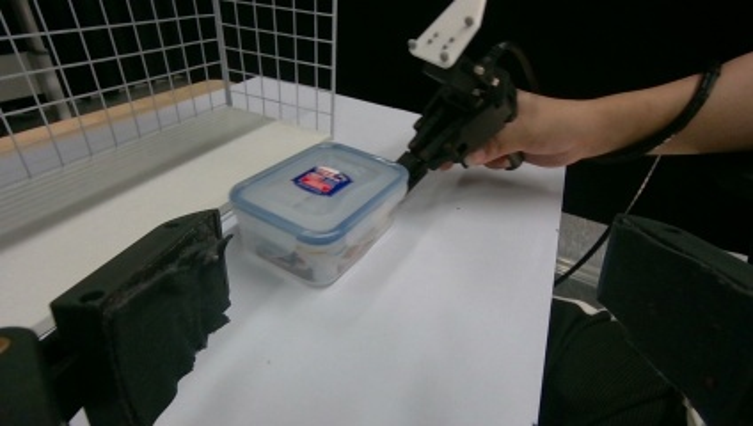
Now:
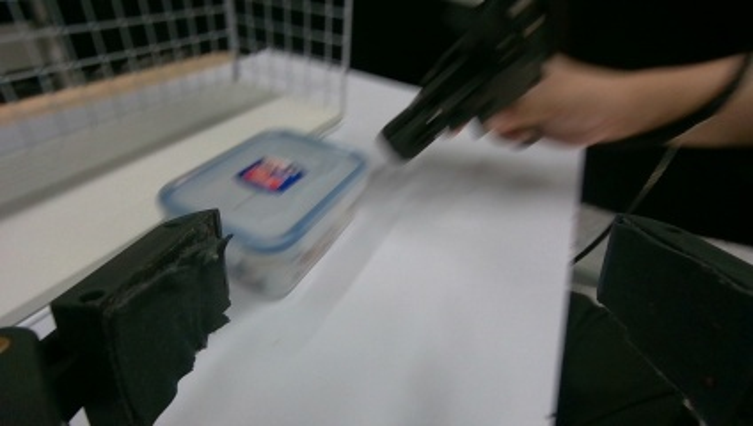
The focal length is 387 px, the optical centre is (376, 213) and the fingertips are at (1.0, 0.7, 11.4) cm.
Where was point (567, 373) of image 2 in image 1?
[552, 381]
